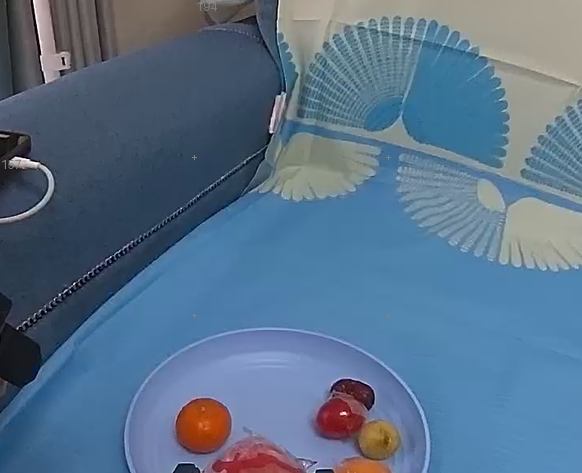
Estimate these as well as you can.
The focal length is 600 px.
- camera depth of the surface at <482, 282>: 0.564 m
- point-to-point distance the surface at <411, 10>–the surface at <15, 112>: 0.460 m
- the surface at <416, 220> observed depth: 0.657 m
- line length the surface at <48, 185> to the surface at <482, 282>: 0.401 m
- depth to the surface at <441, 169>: 0.720 m
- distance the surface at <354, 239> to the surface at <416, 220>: 0.083 m
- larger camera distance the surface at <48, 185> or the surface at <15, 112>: The surface at <15, 112>
